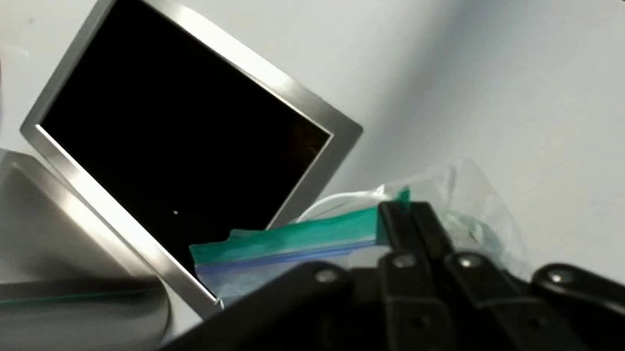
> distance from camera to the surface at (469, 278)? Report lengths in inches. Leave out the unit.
4.8
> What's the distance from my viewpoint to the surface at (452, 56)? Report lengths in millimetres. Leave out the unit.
375
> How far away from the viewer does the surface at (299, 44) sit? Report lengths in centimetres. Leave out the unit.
42.1
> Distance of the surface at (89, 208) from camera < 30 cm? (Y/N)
N
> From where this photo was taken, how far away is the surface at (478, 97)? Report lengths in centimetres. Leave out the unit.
36.4
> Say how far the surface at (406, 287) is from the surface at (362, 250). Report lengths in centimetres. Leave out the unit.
6.6
